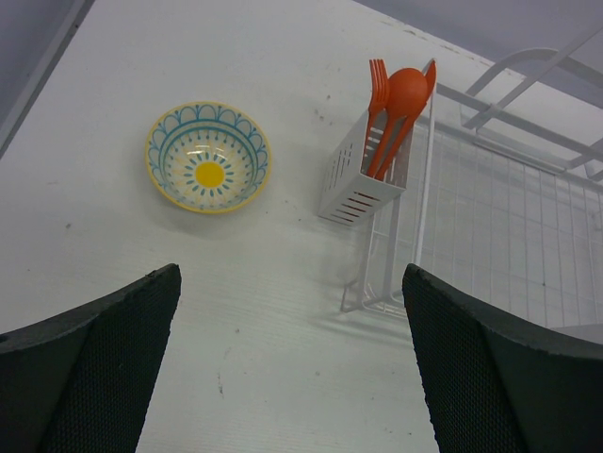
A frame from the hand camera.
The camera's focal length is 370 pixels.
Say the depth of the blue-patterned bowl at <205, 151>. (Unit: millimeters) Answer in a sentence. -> The blue-patterned bowl at <205, 151> lies at roughly 402 millimeters from the camera.
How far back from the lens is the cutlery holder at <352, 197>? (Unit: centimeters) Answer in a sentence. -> Looking through the camera, the cutlery holder at <352, 197> is about 36.5 centimeters away.
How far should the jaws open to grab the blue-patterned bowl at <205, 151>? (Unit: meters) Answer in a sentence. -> The breadth of the blue-patterned bowl at <205, 151> is about 0.119 meters.
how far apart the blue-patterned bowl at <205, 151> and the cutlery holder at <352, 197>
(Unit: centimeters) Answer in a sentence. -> Measured point to point, the blue-patterned bowl at <205, 151> and the cutlery holder at <352, 197> are 16.9 centimeters apart.
